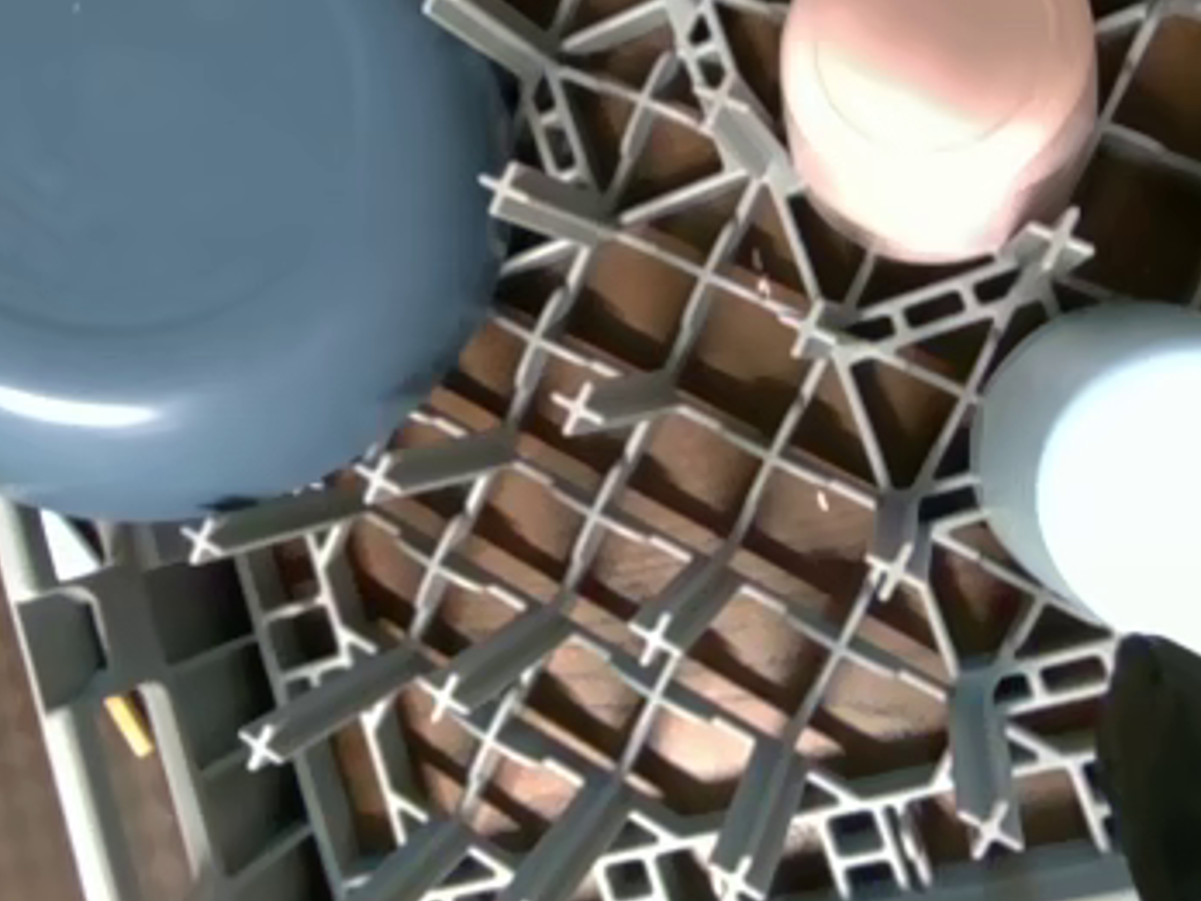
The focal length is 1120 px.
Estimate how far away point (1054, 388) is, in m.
0.22
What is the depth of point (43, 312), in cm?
26.3
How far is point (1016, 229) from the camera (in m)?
0.26
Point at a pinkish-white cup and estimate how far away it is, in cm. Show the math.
Position in the image: (936, 50)
Opposite edges: (785, 81), (1095, 81)
Size in the image = 1095 − 785 = 310 px
True size ≈ 5.7 cm
Distance = focal length × true size ÷ size in the image = 1120 × 5.7 ÷ 310 = 20.6 cm
